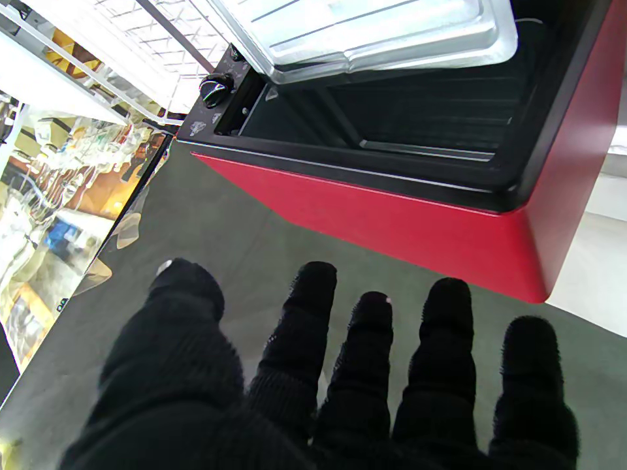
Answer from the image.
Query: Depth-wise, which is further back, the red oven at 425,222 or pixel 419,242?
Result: pixel 419,242
